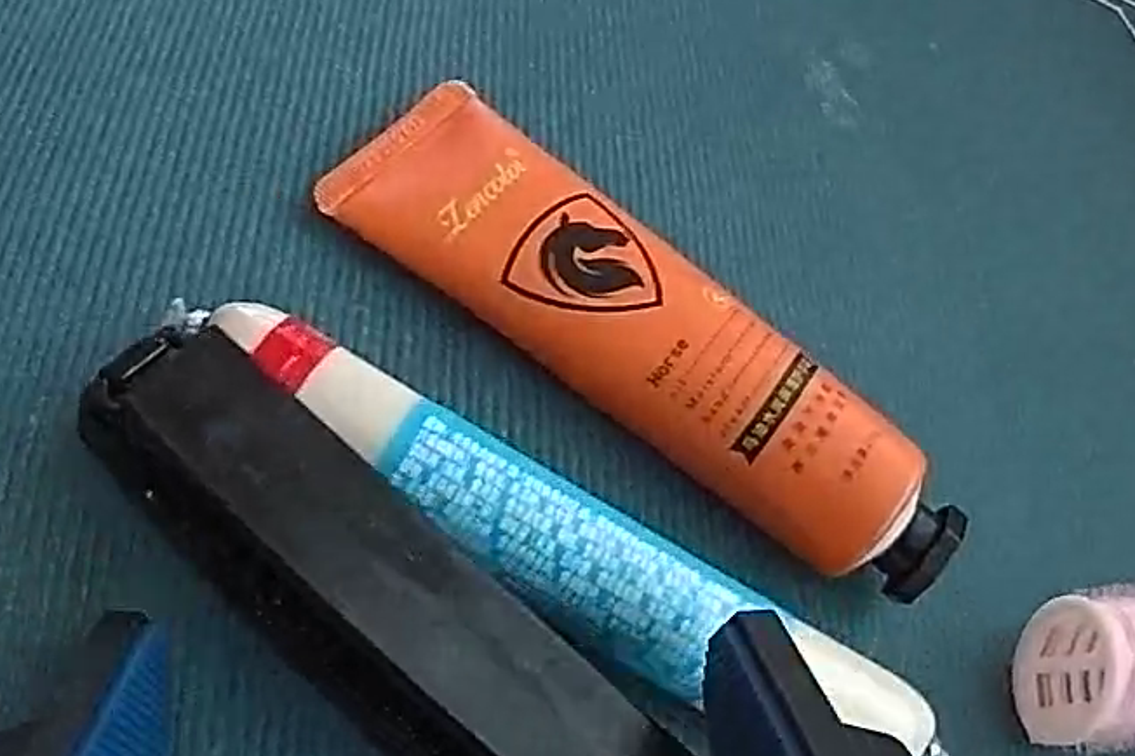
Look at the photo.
How far should the jaws open to grab the orange tube at (451, 190)? 26 mm.
